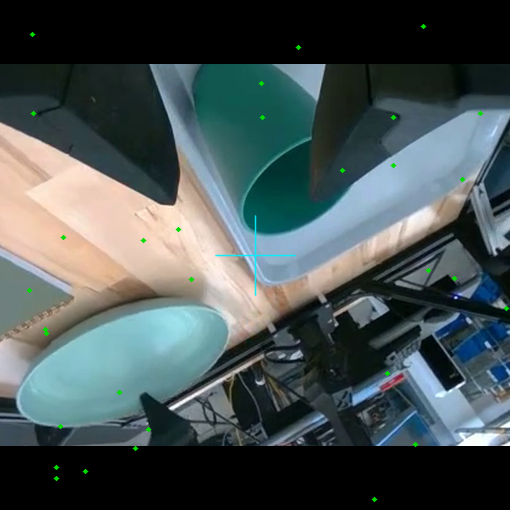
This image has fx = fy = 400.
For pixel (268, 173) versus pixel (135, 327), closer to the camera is pixel (268, 173).
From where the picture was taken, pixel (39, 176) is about 0.270 meters away.
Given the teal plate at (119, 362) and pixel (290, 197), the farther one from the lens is the teal plate at (119, 362).
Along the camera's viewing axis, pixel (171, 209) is 0.356 meters out.
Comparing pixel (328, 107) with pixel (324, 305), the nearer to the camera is pixel (328, 107).
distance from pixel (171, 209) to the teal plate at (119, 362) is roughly 0.293 meters
